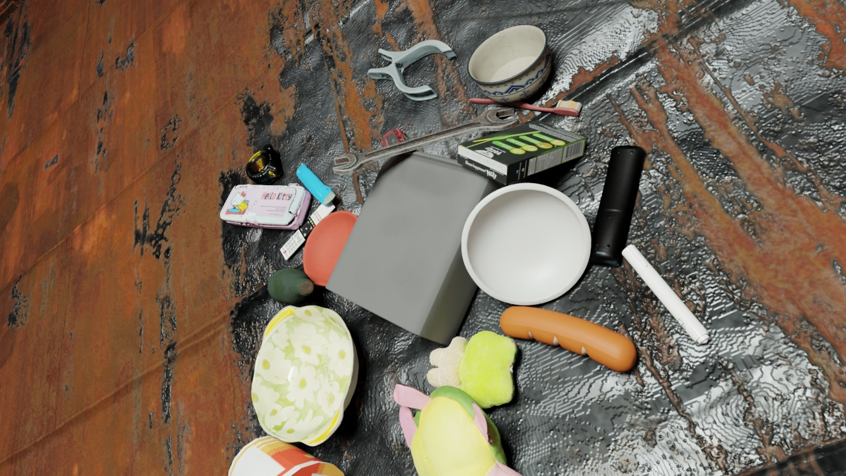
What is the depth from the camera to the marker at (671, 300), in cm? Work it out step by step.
Edges: (626, 247), (706, 342)
Physical size across the line of sight ≈ 13.5 cm
Size in pixels = √((706 − 626)² + (342 − 247)²) = 124 px
Focal length ≈ 610 px
Distance = focal length × physical size ÷ size in pixels = 610 × 13.5 ÷ 124 = 66.4 cm
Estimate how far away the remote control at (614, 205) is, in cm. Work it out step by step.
Edges: (629, 145), (602, 266)
Physical size across the line of sight ≈ 14.7 cm
Size in pixels = √((629 − 602)² + (266 − 145)²) = 124 px
Distance = focal length × physical size ÷ size in pixels = 610 × 14.7 ÷ 124 = 72.3 cm
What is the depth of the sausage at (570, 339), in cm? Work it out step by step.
Edges: (502, 313), (637, 356)
Physical size across the line of sight ≈ 16.0 cm
Size in pixels = √((637 − 502)² + (356 − 313)²) = 142 px
Distance = focal length × physical size ÷ size in pixels = 610 × 16.0 ÷ 142 = 68.7 cm
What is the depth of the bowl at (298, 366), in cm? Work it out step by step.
Edges: (309, 305), (309, 446)
Physical size across the line of sight ≈ 20.1 cm
Size in pixels = 446 − 305 = 141 px
Distance = focal length × physical size ÷ size in pixels = 610 × 20.1 ÷ 141 = 87.0 cm
